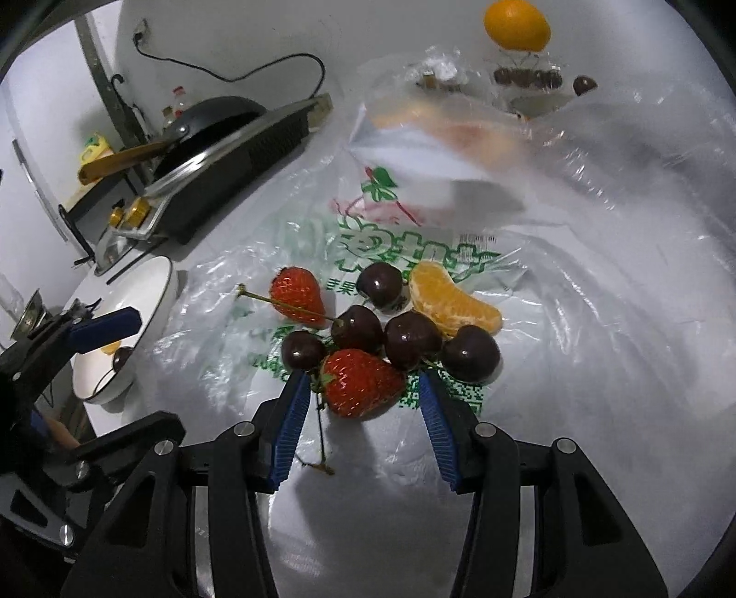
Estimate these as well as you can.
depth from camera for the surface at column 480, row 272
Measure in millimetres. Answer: 162 millimetres
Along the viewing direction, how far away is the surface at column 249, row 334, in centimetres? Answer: 18.7 centimetres
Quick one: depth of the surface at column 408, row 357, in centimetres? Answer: 13.1 centimetres
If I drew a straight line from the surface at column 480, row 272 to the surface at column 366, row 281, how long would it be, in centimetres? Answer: 6.9 centimetres
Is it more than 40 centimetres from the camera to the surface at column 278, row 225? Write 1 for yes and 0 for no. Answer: 0
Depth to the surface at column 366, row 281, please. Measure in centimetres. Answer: 16.5 centimetres
